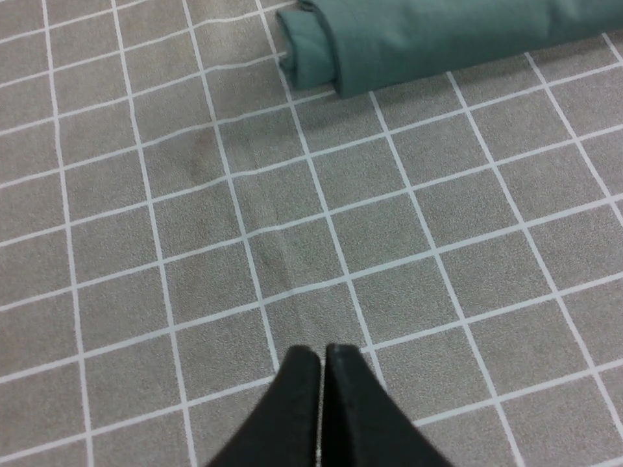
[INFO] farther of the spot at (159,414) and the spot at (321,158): the spot at (321,158)
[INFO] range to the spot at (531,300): 295 millimeters
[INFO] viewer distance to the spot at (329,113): 354 millimeters
